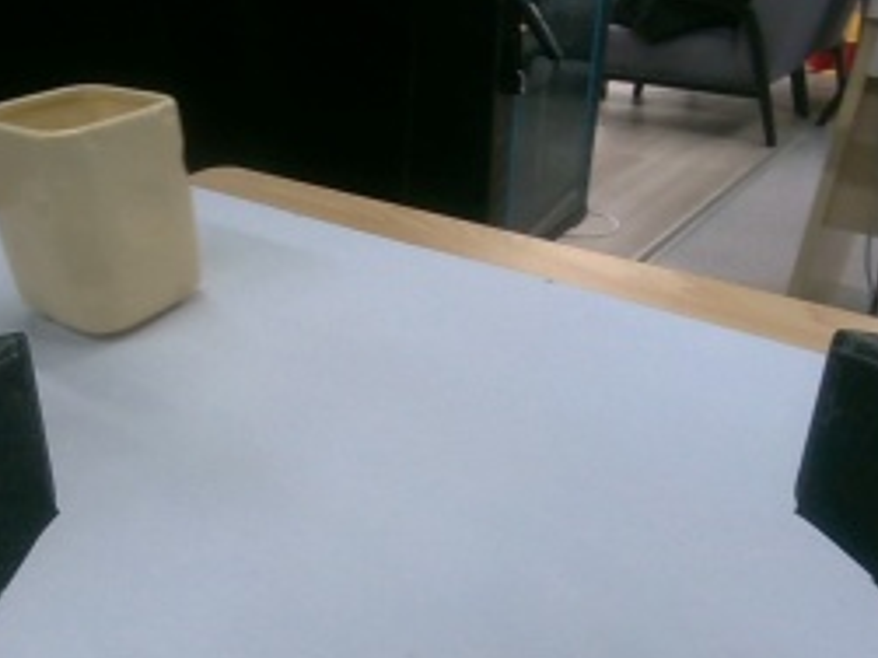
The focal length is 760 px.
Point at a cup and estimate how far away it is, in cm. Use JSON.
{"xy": [78, 145], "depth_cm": 34.6}
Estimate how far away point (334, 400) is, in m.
0.352
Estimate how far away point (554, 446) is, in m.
0.318
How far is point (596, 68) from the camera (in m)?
1.959
